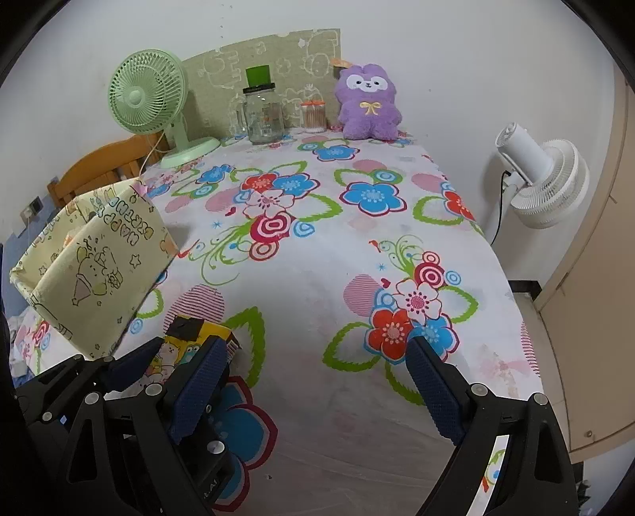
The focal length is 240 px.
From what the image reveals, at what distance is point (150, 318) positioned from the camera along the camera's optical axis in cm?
18.3

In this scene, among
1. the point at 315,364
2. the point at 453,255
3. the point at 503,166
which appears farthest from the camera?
the point at 503,166

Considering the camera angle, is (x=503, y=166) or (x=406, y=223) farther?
(x=503, y=166)

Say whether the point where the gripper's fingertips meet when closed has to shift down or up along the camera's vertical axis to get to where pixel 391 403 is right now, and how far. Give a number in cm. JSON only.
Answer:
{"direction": "down", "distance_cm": 4.2}

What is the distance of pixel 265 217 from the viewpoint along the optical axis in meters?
0.27

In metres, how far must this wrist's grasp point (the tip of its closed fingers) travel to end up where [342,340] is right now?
0.04

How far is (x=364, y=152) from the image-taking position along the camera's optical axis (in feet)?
1.30

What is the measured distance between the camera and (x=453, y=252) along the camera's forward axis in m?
0.21

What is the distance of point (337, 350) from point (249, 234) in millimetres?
155

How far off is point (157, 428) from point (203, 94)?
2.498ft

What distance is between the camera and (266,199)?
295mm

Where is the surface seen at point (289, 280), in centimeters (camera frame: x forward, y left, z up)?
(20.0, 2.2, -0.7)

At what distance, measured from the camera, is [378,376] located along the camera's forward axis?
0.457 ft

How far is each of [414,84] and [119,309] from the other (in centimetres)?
72.2

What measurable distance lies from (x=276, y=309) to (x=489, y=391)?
5.92 inches

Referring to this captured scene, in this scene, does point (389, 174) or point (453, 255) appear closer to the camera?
point (453, 255)

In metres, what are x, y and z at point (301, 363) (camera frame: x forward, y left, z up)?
(0.150, 0.009, -0.059)

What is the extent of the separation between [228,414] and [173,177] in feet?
1.61

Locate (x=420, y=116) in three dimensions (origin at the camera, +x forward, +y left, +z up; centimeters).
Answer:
(50.9, -27.9, 41.4)

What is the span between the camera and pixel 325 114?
491 millimetres

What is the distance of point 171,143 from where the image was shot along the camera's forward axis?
612 millimetres

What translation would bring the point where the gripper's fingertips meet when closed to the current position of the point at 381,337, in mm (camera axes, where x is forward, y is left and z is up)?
(29, -44, -8)

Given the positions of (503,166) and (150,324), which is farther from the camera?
(503,166)

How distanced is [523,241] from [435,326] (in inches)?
39.44

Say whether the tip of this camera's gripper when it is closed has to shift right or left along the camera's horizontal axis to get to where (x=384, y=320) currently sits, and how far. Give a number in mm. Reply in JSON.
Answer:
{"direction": "right", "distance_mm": 48}

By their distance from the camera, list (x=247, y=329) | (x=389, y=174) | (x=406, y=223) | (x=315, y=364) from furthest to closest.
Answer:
(x=389, y=174)
(x=406, y=223)
(x=247, y=329)
(x=315, y=364)

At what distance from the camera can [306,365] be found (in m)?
0.15
